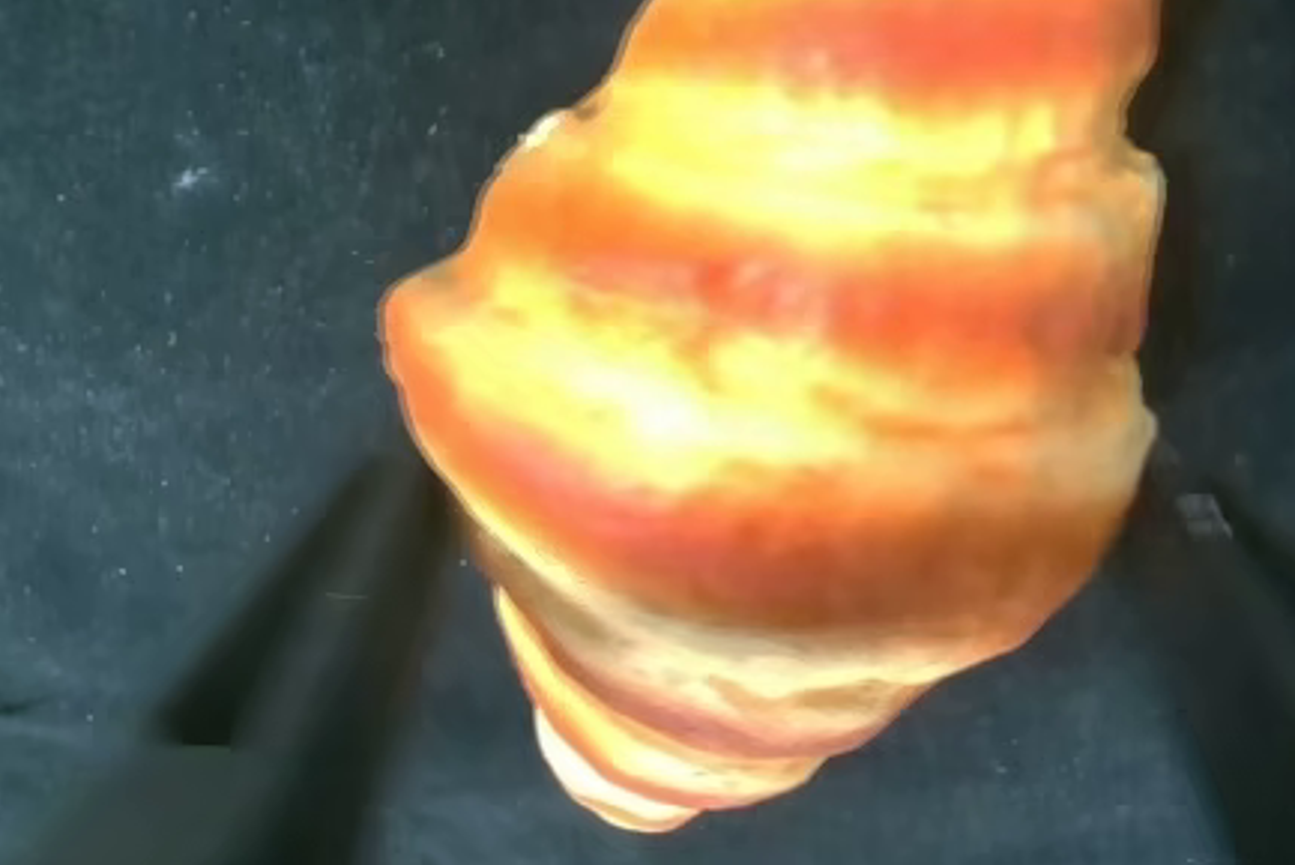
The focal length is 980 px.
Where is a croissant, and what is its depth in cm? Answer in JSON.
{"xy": [758, 351], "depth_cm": 8.2}
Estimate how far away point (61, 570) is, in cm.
16.7
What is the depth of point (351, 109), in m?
0.111
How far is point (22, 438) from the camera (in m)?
0.149
